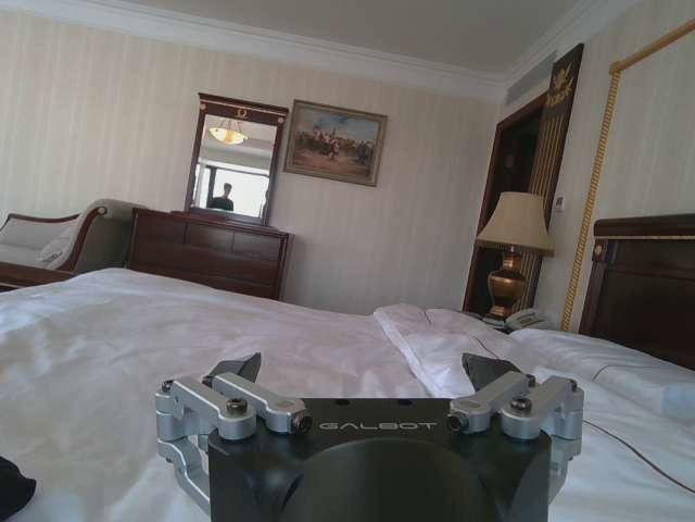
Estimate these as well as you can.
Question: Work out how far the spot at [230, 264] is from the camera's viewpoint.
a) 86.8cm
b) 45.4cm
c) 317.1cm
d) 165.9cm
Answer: c) 317.1cm

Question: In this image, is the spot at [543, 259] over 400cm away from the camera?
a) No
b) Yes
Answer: a) No

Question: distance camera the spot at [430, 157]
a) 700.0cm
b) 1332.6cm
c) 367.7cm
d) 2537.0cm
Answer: c) 367.7cm

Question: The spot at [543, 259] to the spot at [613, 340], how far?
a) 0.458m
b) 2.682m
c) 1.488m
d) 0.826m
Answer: d) 0.826m

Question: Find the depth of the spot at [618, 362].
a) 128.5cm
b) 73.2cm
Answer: a) 128.5cm

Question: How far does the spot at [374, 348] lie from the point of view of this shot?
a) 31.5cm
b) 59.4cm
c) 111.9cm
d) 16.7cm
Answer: c) 111.9cm

